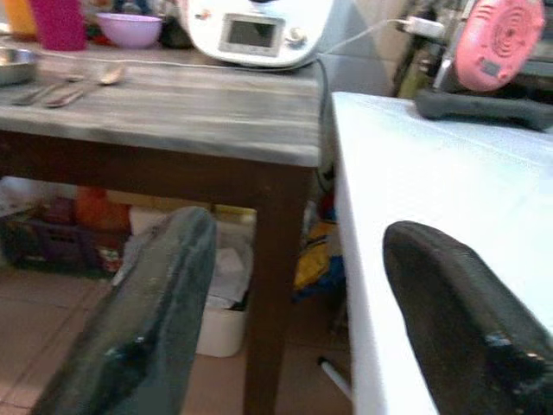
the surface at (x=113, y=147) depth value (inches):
14.9
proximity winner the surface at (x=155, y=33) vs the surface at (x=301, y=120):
surface at (x=301, y=120)
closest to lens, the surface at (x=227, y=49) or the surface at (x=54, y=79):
surface at (x=54, y=79)
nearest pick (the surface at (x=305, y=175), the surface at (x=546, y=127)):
surface at (x=305, y=175)
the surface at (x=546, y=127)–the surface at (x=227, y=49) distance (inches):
22.5
